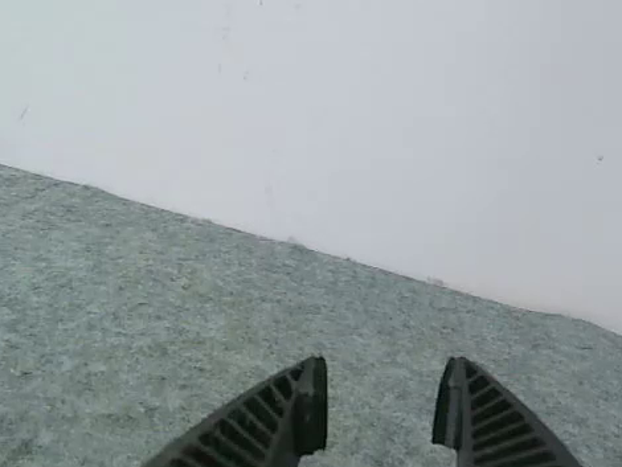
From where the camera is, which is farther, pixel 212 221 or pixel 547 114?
pixel 212 221

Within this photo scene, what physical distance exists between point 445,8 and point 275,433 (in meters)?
0.360

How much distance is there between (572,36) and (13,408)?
0.385 metres

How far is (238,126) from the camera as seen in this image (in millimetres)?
481

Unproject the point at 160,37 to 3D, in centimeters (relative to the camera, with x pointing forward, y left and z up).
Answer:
(46.7, 11.2, 14.7)

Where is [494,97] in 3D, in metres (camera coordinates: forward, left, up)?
(0.412, -0.128, 0.095)

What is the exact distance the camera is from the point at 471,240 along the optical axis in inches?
18.34

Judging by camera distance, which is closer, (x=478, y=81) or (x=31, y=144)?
(x=478, y=81)

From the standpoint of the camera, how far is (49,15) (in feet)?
1.590

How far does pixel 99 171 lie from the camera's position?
21.14 inches

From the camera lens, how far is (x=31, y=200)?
1.639 ft

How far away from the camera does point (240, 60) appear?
17.94 inches

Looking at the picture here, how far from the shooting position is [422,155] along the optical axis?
44.6 centimetres

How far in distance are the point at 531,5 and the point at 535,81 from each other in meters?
0.048

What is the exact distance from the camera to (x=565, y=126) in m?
0.406

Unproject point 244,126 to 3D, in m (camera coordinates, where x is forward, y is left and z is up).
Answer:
(0.479, 0.052, 0.084)

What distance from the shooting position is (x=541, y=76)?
0.396 meters

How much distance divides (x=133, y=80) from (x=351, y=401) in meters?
0.309

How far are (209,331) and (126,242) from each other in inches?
4.69

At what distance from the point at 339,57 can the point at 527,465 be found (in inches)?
14.76
